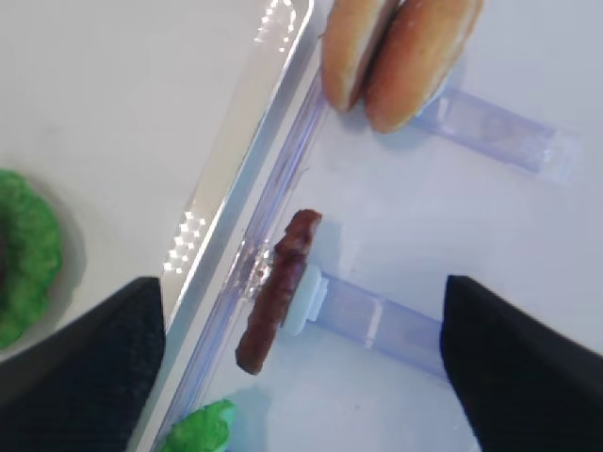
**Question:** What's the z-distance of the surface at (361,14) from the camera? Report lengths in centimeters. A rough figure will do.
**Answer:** 22 cm.

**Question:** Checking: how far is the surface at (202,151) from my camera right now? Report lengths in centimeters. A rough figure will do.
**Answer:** About 31 cm.

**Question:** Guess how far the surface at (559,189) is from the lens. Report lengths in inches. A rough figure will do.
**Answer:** Looks like 12 in.

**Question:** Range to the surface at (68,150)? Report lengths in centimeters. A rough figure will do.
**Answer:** That's 31 cm.

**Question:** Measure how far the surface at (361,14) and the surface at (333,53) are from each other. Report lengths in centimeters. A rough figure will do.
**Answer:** Around 2 cm.

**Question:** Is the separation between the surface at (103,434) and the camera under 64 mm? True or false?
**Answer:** False.

